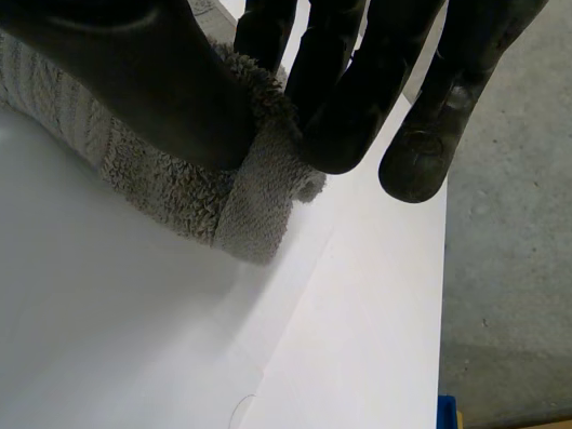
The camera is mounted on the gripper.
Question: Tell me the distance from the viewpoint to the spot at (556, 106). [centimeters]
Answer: 57.1 centimeters.

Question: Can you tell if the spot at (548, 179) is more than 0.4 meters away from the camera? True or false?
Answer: True.

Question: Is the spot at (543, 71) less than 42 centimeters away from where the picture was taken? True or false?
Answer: False.

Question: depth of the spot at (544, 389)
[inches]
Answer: 31.0 inches.

